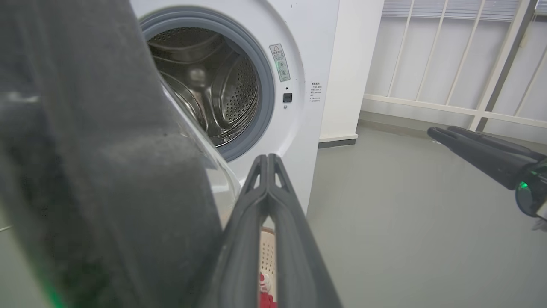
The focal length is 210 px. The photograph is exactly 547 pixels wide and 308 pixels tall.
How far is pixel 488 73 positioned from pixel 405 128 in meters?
0.638

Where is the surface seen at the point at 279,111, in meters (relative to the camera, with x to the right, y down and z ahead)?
(0.020, -0.093, 0.522)

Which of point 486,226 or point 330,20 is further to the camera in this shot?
point 486,226

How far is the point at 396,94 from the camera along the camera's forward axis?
1.757 meters

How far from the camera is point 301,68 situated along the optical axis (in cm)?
47.7

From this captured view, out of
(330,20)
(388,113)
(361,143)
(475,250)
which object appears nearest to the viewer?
(330,20)

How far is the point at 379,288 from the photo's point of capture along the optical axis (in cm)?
57.3

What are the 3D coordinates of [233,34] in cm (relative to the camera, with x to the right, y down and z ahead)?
(-7.5, -22.7, 41.3)

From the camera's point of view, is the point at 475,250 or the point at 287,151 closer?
the point at 287,151

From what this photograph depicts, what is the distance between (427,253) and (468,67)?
1.487m

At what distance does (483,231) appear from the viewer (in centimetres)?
75.5

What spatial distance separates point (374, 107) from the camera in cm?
184.4

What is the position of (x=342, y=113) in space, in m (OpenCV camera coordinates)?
(0.435, -0.218, 1.287)

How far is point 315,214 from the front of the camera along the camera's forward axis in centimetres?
81.8

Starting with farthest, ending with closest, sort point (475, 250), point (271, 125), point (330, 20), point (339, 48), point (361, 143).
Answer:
point (361, 143), point (339, 48), point (475, 250), point (271, 125), point (330, 20)

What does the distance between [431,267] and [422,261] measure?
27 millimetres

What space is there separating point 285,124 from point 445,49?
165.1 cm

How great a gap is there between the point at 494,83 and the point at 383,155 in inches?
40.04

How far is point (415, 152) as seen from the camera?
131.3 cm

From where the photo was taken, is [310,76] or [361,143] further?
[361,143]

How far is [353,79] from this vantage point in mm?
1203

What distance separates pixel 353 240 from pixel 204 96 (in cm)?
75.8

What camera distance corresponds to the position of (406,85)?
5.545 ft
